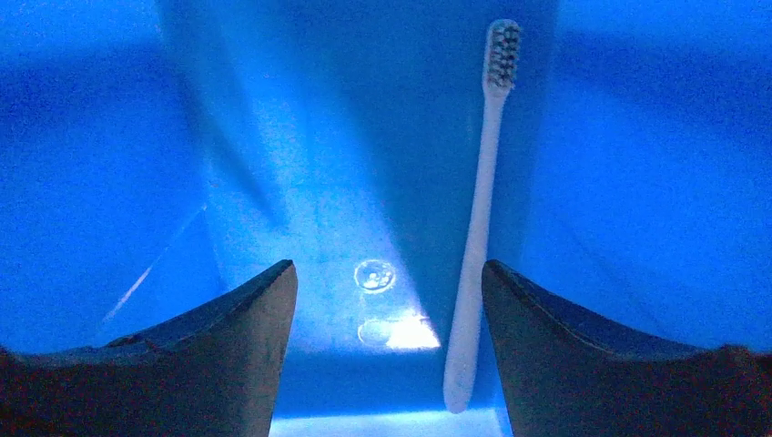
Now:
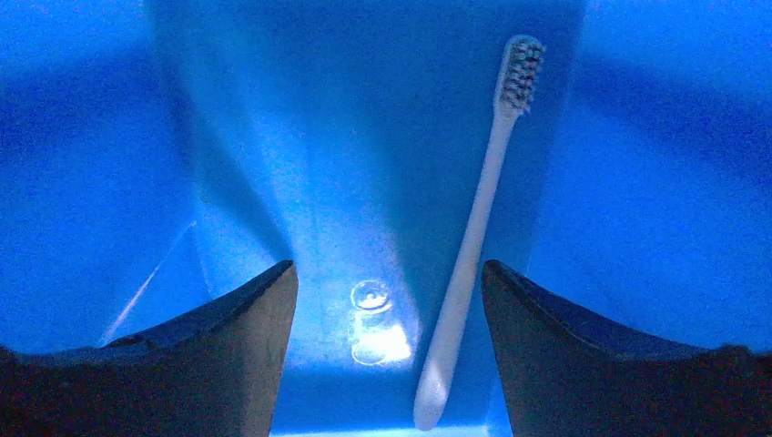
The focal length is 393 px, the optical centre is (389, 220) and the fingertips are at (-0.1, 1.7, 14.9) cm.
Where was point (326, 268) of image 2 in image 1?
[329, 250]
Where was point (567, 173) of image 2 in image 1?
[557, 146]
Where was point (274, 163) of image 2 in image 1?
[275, 148]
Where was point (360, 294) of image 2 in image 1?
[363, 274]
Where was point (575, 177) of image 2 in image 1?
[566, 152]
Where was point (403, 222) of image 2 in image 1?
[403, 203]
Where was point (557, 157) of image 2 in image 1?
[546, 132]
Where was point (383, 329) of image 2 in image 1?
[387, 309]
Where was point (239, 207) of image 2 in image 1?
[245, 192]
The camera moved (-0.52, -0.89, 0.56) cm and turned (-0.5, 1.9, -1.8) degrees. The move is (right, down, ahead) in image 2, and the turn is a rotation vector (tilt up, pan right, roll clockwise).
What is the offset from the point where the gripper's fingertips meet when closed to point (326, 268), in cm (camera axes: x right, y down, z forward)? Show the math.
Match in image 1: (329, 250)
Lens distortion: small
Corrected for the turn = (329, 250) rotated by (0.5, -1.9, 1.8) degrees = (315, 245)
Disparity in y = 245 - 268 = -23 px
Pixels from centre = 245 - 220 = 25 px
Depth = (focal length × move down - pixels from centre × move ahead) / disparity = (393 × (-0.89) - 25 × 0.56) / (-23) = (-349.77 - 14) / (-23) = -363.77 / (-23) = 15.8 cm
Right of the camera = (x - centre x) × depth / focal length = (326 - 389) × 15.8 / 393 = -2.5 cm
Down from the camera = (y - centre y) × depth / focal length = (268 - 220) × 15.8 / 393 = 1.9 cm
Offset = (right, down, depth) - fingertips = (-2.5, 1.9, 15.8) - (-0.1, 1.7, 14.9) = (-2.4, 0.2, 0.9) cm
Between the fingers? maybe
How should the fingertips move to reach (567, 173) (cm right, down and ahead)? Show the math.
Match in image 1: (557, 146)
Lens distortion: small
Corrected for the turn = (557, 146) rotated by (0.5, -1.9, 1.8) degrees = (544, 149)
Disparity in y = 149 - 173 = -24 px
Pixels from centre = 149 - 220 = -71 px
Depth = (focal length × move down - pixels from centre × move ahead) / disparity = (393 × (-0.89) - (-71) × 0.56) / (-24) = (-349.77 - (-39.76)) / (-24) = -310.01 / (-24) = 12.9 cm
Right of the camera = (x - centre x) × depth / focal length = (567 - 389) × 12.9 / 393 = 5.8 cm
Down from the camera = (y - centre y) × depth / focal length = (173 - 220) × 12.9 / 393 = -1.5 cm
Offset = (right, down, depth) - fingertips = (5.8, -1.5, 12.9) - (-0.1, 1.7, 14.9) = (5.9, -3.2, -2.0) cm
Between the fingers? no
